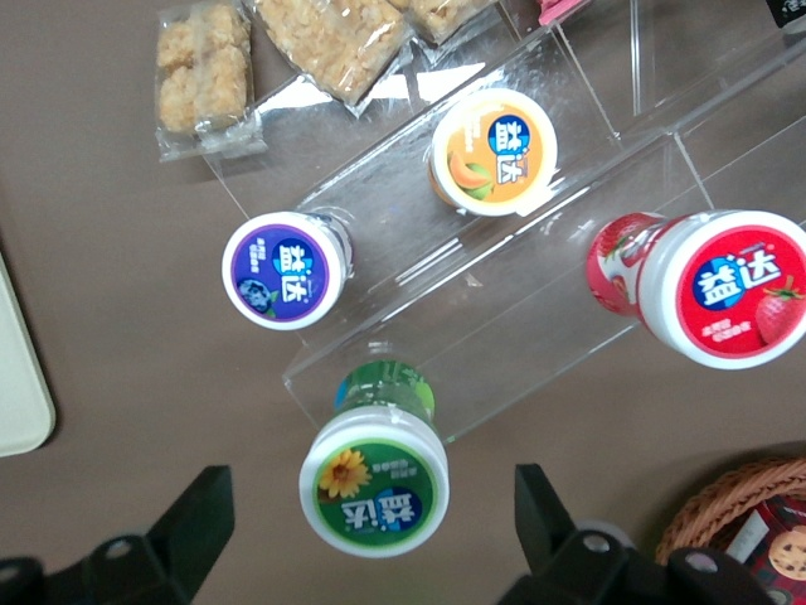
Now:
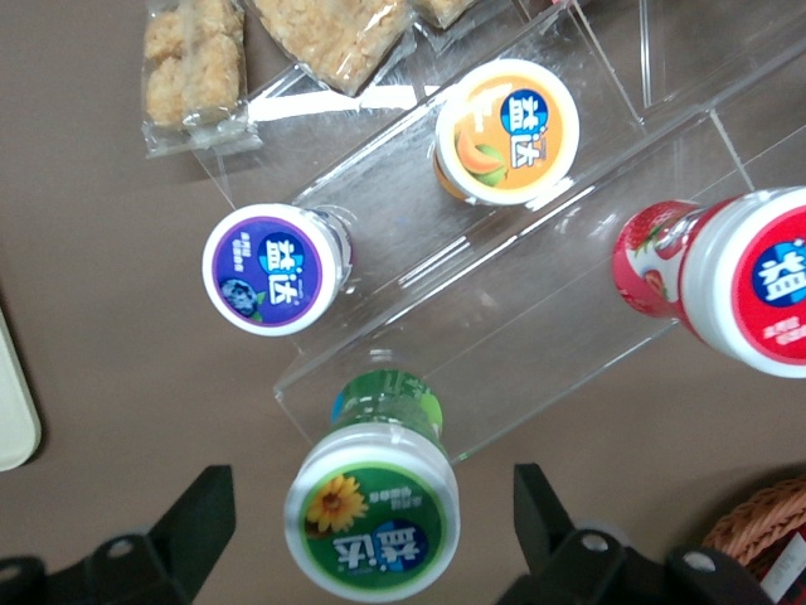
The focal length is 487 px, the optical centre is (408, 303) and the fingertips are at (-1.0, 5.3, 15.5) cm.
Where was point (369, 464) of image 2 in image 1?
[372, 440]
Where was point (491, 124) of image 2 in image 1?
[480, 145]
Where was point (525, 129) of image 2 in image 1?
[510, 149]
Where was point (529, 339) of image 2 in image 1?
[512, 333]
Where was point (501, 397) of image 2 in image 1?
[487, 385]
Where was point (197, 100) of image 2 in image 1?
[208, 108]
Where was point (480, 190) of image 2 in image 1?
[469, 203]
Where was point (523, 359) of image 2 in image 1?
[507, 351]
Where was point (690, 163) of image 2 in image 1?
[656, 178]
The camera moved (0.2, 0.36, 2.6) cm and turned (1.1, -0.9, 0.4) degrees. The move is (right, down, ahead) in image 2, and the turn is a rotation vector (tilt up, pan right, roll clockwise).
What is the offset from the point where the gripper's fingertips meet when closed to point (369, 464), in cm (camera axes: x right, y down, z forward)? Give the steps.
Same point in image 1: (372, 440)
Lens distortion: small
With the camera's turn undone = (372, 440) rotated by (-1.1, 0.9, -0.4) degrees = (380, 450)
Shift in y = 450 − 464 = -14 px
Pixels from centre = 450 − 303 = 147 px
Depth = (focal length × move down − pixels from centre × move ahead) / shift = (487 × 0.36 − 147 × 2.6) / (-14) = (175.32 − 382.2) / (-14) = -206.88 / (-14) = 14.8 cm
Right of the camera = (x − centre x) × depth / focal length = (369 − 408) × 14.8 / 487 = -1.2 cm
Down from the camera = (y − centre y) × depth / focal length = (464 − 303) × 14.8 / 487 = 4.9 cm
From the fingertips = (right, down, depth) − fingertips = (-1.2, 4.9, 14.8) − (-1.0, 5.3, 15.5) = (-0.2, -0.4, -0.7) cm
Would closing now pinch that exact spot? yes
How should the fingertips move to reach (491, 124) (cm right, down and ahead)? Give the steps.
Same point in image 1: (480, 145)
Lens distortion: small
With the camera's turn undone = (480, 145) rotated by (-1.1, 0.9, -0.4) degrees = (486, 154)
Shift in y = 154 − 124 = 30 px
Pixels from centre = 154 − 303 = -149 px
Depth = (focal length × move down − pixels from centre × move ahead) / shift = (487 × 0.36 − (-149) × 2.6) / 30 = (175.32 − (-387.4)) / 30 = 562.72 / 30 = 18.8 cm
Right of the camera = (x − centre x) × depth / focal length = (491 − 408) × 18.8 / 487 = 3.2 cm
Down from the camera = (y − centre y) × depth / focal length = (124 − 303) × 18.8 / 487 = -6.9 cm
From the fingertips = (right, down, depth) − fingertips = (3.2, -6.9, 18.8) − (-1.0, 5.3, 15.5) = (4.2, -12.2, 3.3) cm
Would closing now pinch that exact spot? no
